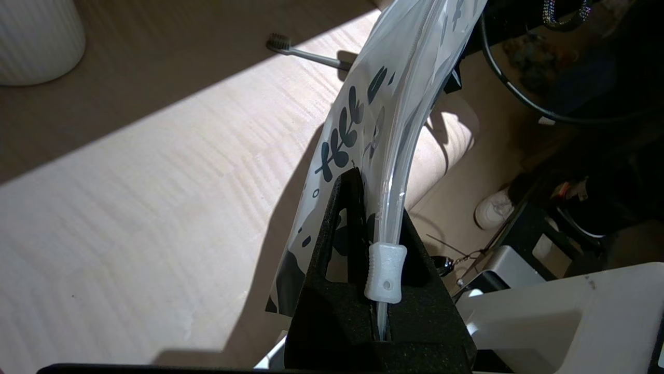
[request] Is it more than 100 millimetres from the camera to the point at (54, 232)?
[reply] yep
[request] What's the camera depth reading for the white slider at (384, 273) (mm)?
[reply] 77
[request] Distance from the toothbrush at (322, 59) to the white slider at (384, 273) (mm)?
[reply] 325
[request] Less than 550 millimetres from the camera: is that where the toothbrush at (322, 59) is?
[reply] yep
